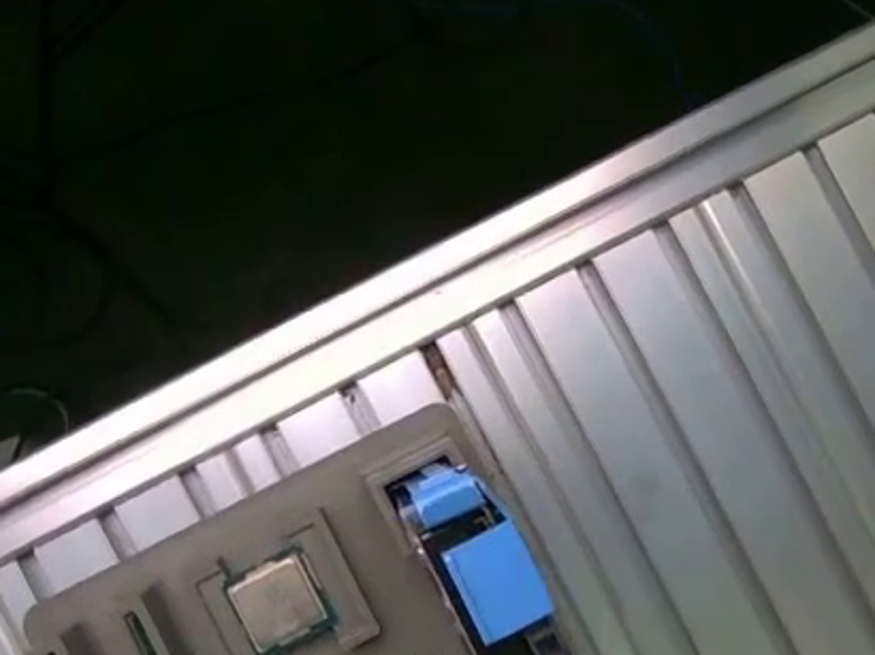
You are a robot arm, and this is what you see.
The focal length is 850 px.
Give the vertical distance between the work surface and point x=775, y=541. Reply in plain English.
It's 0.0 centimeters up.
